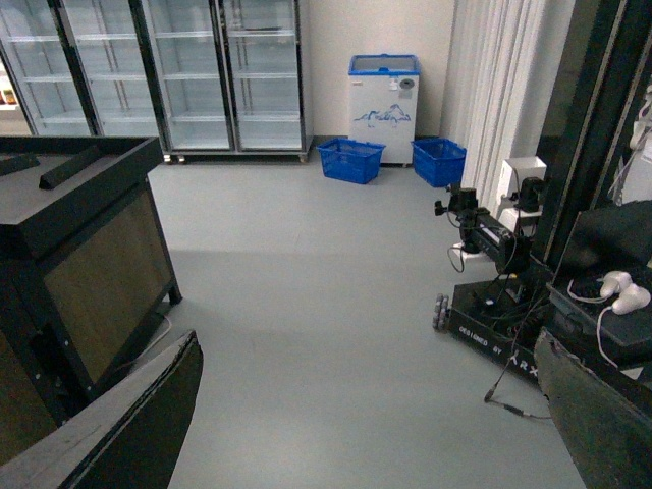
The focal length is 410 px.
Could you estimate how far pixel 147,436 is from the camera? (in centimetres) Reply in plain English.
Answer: Measured from the camera, pixel 147,436 is 7.6 centimetres away.
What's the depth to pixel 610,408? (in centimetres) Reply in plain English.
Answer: The distance between the lens and pixel 610,408 is 7.5 centimetres.
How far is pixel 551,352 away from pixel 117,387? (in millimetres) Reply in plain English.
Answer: The vector from pixel 551,352 to pixel 117,387 has a length of 93 millimetres.
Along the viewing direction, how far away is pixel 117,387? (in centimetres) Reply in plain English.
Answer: From where the picture was taken, pixel 117,387 is about 7.8 centimetres away.
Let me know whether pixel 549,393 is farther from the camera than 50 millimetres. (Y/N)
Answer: Y
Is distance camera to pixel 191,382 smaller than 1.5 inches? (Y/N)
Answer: N
